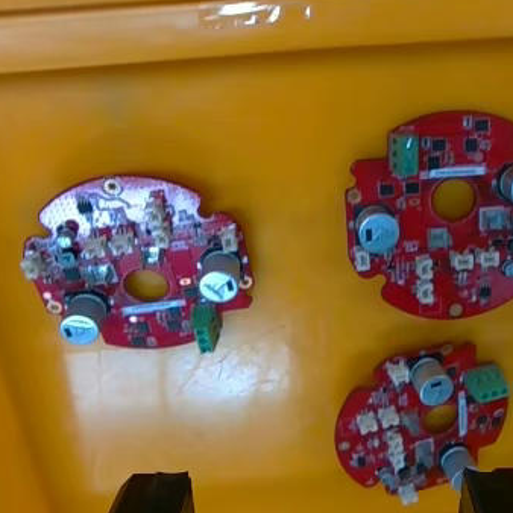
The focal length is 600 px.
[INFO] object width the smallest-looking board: 3.6 inches
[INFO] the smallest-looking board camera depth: 11.6 inches
